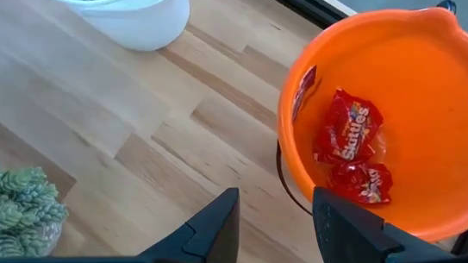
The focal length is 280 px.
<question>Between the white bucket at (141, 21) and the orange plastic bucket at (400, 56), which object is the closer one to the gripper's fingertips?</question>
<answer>The orange plastic bucket</answer>
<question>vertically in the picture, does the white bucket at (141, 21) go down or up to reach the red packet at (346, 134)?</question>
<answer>Down</answer>
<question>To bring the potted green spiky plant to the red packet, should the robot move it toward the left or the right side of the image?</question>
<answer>Right</answer>
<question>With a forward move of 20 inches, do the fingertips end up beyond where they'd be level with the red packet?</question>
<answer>Yep</answer>
